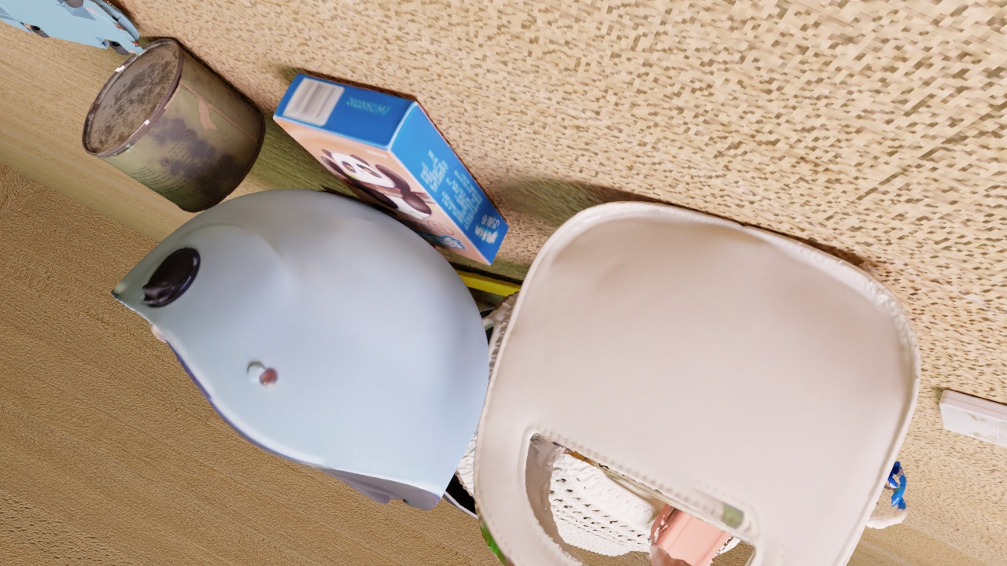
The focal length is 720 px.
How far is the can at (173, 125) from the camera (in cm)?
48.4
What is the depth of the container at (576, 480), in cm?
56.5
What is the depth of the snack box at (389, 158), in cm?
44.9
